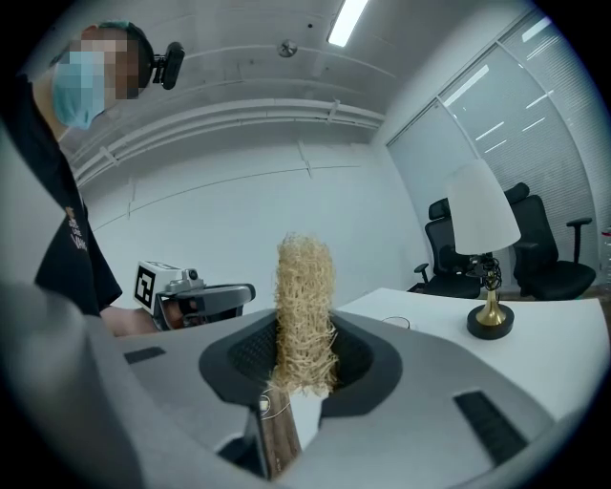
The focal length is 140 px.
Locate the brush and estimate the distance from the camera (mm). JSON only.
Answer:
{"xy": [305, 311], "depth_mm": 86}

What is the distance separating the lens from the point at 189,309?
147mm

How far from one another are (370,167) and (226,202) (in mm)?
2246

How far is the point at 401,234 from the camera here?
2022 mm

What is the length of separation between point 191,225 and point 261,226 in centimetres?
83.7

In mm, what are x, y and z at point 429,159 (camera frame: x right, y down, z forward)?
(1658, -1087, 1419)

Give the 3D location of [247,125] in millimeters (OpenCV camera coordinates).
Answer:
(-883, -1765, 1788)

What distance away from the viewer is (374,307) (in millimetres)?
585

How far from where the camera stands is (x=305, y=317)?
0.275 feet

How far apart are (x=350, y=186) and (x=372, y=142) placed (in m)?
1.153

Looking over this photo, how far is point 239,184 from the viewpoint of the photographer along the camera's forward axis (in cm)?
162.2

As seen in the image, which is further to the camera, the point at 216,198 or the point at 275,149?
the point at 275,149

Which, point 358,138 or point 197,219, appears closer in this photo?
point 197,219

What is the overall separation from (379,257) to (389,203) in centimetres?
89.4

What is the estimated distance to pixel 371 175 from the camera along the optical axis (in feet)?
6.915

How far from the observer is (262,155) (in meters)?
1.757

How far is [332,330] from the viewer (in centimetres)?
8.4

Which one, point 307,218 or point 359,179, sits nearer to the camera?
point 307,218
